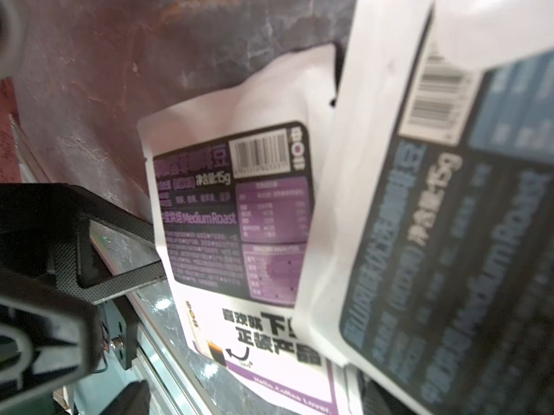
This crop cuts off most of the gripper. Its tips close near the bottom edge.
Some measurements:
Report fingertip-to-grey-blue pouch at column 526, row 243 range.
~0.080 m

